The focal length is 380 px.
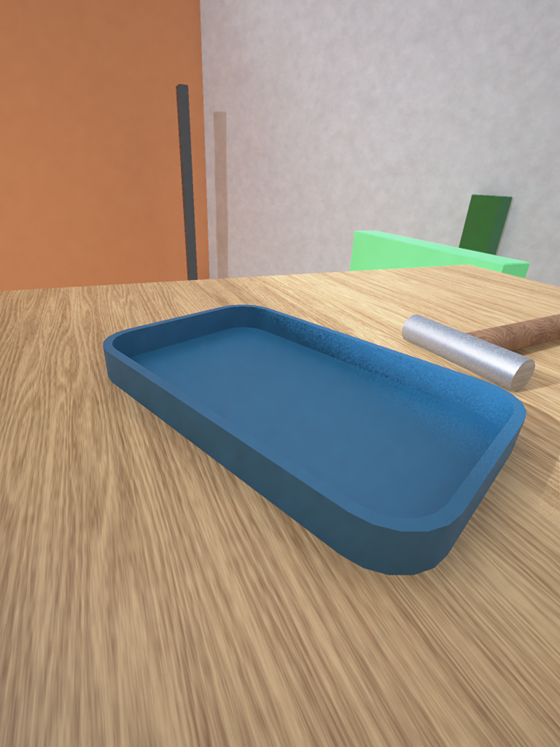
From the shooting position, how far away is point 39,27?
81.05 inches

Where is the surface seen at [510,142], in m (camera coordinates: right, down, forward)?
(1.434, -1.439, 2.373)

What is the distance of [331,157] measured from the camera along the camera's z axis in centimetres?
290.2

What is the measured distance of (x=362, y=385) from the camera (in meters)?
0.279

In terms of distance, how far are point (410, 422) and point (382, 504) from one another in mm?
78

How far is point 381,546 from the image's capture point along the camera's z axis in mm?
142

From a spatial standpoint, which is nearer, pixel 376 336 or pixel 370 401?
pixel 370 401

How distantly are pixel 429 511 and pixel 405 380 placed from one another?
0.408ft

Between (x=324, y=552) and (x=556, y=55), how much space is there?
3.120m

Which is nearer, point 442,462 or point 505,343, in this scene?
point 442,462

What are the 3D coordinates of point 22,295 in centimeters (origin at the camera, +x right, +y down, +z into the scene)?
(-29.9, -9.0, 44.2)

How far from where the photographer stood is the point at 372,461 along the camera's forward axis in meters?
0.203

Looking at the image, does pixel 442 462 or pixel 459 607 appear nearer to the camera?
pixel 459 607

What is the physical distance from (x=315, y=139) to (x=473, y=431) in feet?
10.628

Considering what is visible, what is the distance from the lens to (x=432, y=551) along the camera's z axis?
0.473 ft

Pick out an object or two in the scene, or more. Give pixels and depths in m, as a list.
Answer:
- hammer (483, 352): 0.296 m

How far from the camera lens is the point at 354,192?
2.917 m

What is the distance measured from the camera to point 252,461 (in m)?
0.177
